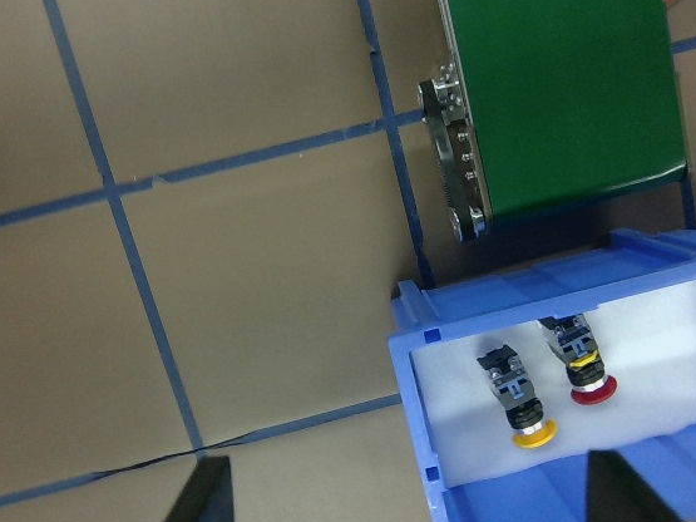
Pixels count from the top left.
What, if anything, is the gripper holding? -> Nothing visible.
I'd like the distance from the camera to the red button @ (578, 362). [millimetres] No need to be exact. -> I'd say 460 mm.
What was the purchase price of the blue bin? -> The price of the blue bin cannot be determined from the photo.
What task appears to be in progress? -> Apparently picking or sorting push-button components.
